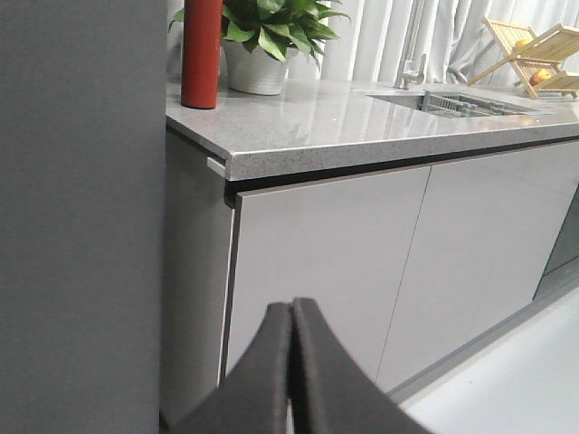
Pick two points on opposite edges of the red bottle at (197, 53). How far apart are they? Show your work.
Physical size: about 6.4 cm
Endpoints: (182, 53), (218, 54)
Size in pixels = sqrt((218 - 182)^2 + (54 - 53)^2) = 36 px
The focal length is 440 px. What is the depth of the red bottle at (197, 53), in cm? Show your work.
Distance = focal length * physical size / size in pixels = 440 * 6.4 / 36 = 78.2 cm
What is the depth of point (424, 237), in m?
1.05
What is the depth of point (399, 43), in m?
1.62
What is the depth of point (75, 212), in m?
0.52
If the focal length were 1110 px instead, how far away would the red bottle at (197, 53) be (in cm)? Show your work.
Distance = focal length * physical size / size in pixels = 1110 * 6.4 / 36 = 197.3 cm
